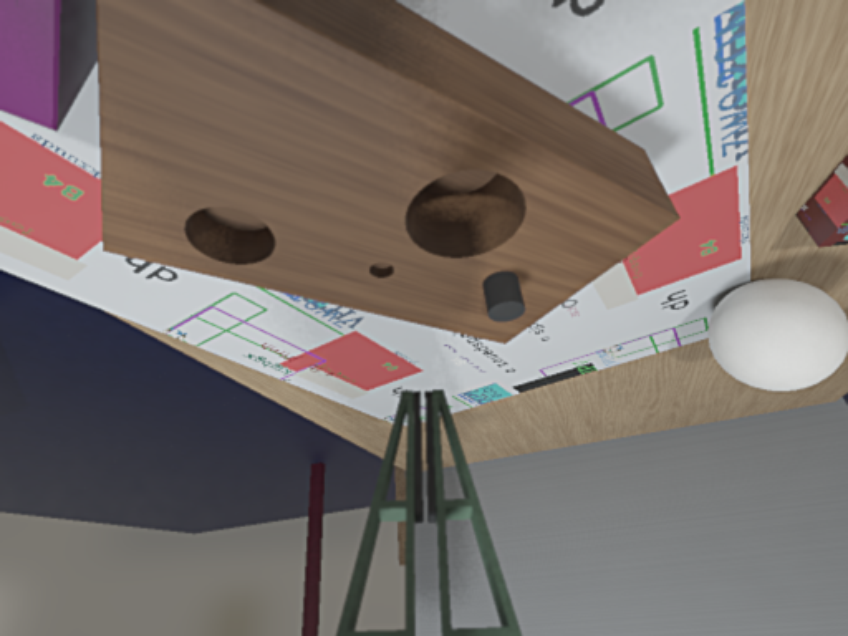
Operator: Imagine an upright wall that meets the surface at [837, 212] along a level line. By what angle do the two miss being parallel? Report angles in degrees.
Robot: 0 deg
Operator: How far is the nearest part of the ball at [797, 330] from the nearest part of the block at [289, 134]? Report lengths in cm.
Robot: 12.3 cm
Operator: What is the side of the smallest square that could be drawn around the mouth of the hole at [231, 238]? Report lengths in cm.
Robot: 2.9 cm
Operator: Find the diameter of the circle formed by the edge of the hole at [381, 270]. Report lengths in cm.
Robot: 1.0 cm
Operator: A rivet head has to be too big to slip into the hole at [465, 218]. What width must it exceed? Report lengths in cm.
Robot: 4.2 cm
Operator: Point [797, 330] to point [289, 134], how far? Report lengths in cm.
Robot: 26.8 cm
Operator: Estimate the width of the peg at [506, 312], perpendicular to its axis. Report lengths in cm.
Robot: 1.5 cm
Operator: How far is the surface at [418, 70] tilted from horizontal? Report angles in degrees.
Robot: 90 deg
